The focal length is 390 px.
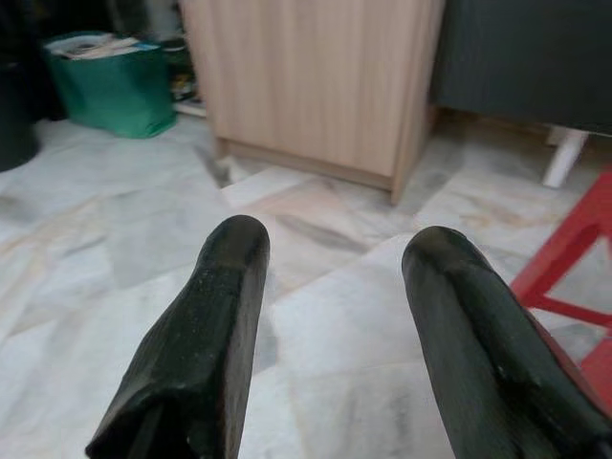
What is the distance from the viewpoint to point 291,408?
0.673 metres

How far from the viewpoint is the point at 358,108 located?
91.8cm

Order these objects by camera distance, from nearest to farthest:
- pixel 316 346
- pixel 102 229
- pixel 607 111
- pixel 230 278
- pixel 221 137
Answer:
pixel 230 278 → pixel 316 346 → pixel 607 111 → pixel 102 229 → pixel 221 137

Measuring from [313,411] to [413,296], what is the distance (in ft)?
2.106

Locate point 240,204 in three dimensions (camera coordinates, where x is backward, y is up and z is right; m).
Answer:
(-1.085, 0.067, -0.187)

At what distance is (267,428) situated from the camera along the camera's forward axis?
2.128ft

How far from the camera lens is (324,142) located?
102.6 cm

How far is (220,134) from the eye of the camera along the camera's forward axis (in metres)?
1.179

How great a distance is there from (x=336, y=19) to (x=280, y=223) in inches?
19.49

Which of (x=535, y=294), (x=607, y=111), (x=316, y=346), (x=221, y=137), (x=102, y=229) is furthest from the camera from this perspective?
(x=221, y=137)

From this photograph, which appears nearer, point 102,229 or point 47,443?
point 47,443

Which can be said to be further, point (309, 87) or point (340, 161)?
point (340, 161)

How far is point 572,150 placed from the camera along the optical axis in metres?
1.005

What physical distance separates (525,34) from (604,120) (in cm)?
26.7

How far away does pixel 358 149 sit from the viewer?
0.994 meters

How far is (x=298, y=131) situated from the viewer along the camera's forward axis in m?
1.038

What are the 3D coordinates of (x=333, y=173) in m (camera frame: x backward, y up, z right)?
(-1.124, 0.159, 0.076)

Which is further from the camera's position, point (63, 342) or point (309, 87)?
point (309, 87)

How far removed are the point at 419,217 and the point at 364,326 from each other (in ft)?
1.233

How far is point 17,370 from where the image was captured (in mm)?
752

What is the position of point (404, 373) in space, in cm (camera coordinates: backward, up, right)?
(-71.4, -27.1, 18.2)

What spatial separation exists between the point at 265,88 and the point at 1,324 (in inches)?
31.84

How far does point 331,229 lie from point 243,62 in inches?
18.86
